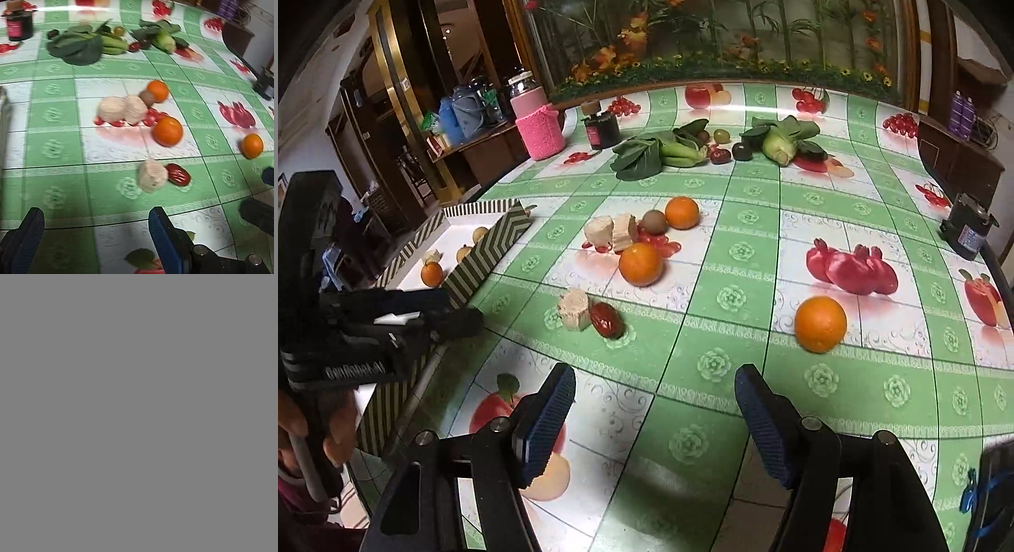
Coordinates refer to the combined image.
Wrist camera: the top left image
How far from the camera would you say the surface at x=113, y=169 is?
Approx. 187 mm

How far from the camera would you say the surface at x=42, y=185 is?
Approx. 158 mm

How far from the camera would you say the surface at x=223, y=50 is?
Approx. 539 mm

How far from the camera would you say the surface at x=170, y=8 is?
Approx. 491 mm

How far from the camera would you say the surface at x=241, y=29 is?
Approx. 1269 mm

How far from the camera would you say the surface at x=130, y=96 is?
Approx. 225 mm

